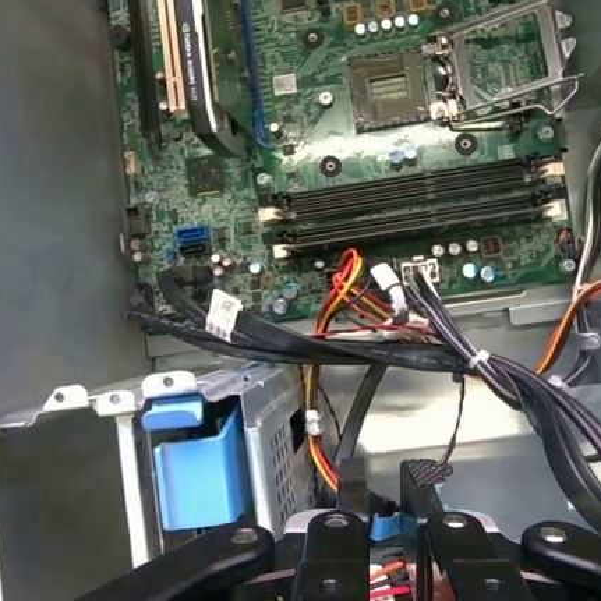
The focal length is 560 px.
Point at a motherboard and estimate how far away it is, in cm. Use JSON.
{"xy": [367, 115], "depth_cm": 30.6}
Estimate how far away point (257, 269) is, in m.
0.302
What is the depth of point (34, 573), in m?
0.204
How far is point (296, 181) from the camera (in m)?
0.310
